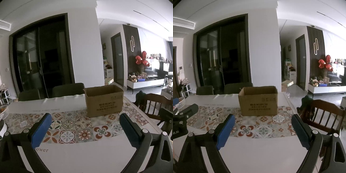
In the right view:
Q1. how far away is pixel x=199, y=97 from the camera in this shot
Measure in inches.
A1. 34.8 in

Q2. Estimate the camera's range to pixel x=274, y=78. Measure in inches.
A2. 63.5 in

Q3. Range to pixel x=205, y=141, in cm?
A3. 5.5 cm

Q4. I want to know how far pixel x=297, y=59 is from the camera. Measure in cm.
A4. 319.9 cm

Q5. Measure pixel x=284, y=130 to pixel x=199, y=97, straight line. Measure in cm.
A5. 108.4 cm

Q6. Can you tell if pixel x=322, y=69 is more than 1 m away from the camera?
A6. Yep

